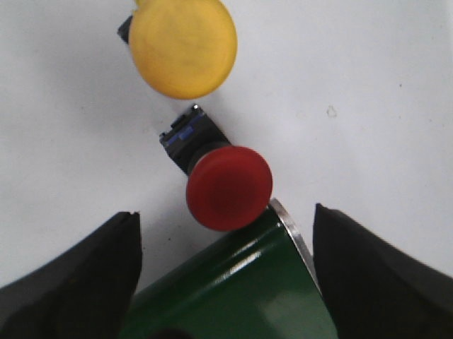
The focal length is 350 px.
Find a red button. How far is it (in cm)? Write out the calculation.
Pixel: (228, 191)
Endpoints: (187, 188), (272, 188)
Size in pixels = 272 - 187 = 85 px
Physical size: about 3.7 cm
Depth = focal length * physical size / size in pixels = 350 * 3.7 / 85 = 15.2 cm
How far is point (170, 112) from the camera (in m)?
0.202
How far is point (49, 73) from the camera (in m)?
0.178
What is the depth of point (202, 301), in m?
0.166
